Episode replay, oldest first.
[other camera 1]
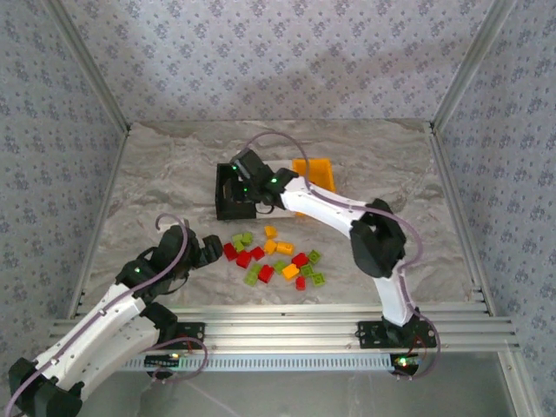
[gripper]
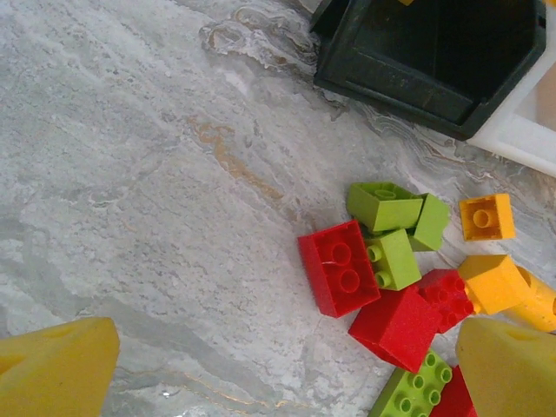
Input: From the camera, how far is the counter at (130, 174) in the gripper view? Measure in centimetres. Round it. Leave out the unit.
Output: 18
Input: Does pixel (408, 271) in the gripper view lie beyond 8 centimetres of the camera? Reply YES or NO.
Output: YES.
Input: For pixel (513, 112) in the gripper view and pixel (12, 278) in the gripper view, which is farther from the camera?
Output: pixel (513, 112) in the gripper view
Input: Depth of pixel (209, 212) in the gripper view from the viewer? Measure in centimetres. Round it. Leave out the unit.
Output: 19
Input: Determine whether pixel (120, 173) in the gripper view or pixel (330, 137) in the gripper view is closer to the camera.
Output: pixel (120, 173) in the gripper view
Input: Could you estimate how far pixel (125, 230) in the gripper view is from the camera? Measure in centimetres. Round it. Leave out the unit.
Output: 18
